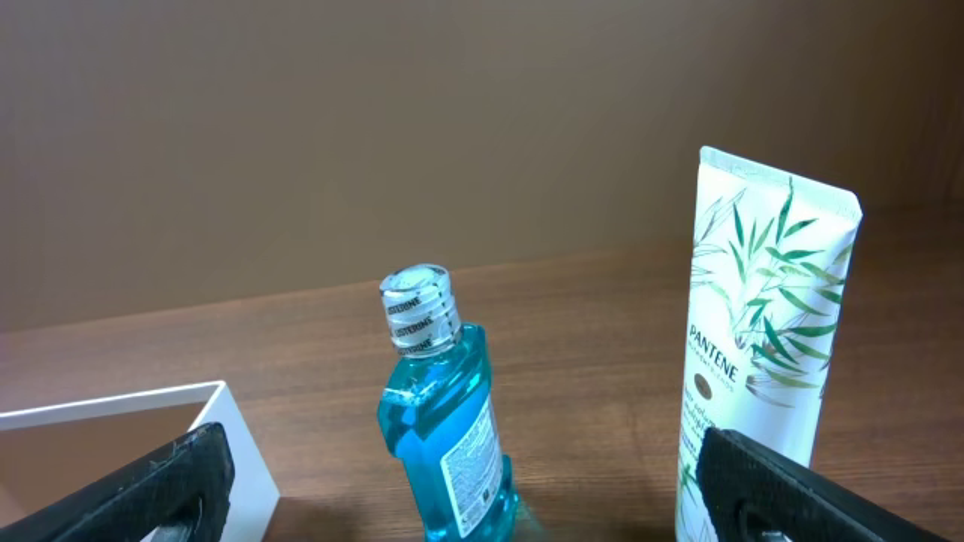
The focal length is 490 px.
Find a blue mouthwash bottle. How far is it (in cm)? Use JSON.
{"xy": [445, 422], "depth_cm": 21.3}
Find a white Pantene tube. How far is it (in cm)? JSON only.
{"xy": [761, 331], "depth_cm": 15.7}
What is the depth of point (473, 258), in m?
0.629
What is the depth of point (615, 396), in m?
0.375
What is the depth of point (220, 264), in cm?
64.2
